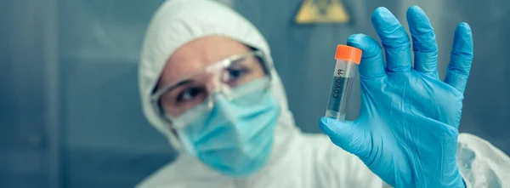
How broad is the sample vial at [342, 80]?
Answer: 0.7in.
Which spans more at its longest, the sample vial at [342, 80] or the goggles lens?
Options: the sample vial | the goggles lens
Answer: the goggles lens
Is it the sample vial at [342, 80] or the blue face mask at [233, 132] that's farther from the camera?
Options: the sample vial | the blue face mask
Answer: the blue face mask
